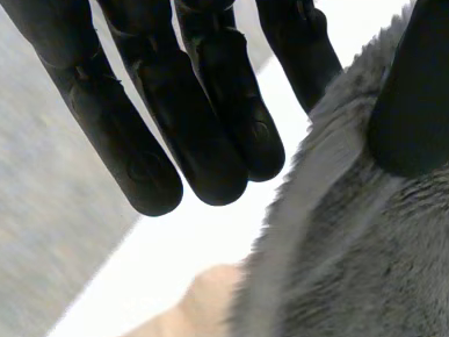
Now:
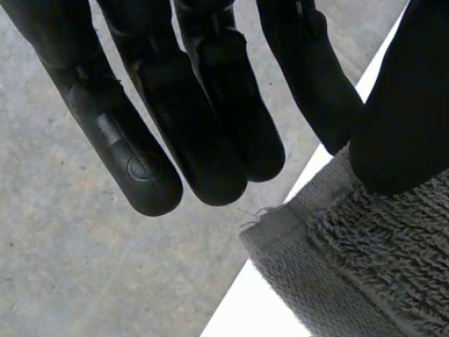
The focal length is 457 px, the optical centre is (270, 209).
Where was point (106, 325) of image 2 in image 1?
out of view
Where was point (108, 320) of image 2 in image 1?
out of view
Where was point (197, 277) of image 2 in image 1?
[70, 269]
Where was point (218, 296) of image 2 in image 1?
[85, 285]
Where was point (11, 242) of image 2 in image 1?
out of view
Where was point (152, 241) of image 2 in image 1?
[35, 238]
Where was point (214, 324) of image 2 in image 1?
[79, 306]
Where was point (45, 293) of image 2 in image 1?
out of view
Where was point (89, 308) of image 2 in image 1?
out of view
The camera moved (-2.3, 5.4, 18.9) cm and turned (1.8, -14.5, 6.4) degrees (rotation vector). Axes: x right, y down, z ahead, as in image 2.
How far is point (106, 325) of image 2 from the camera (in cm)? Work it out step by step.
Match in image 1: out of view, so can't triangulate
Depth: about 48.7 cm
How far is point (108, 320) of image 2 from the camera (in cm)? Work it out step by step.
Match in image 1: out of view, so can't triangulate
Depth: about 48.7 cm
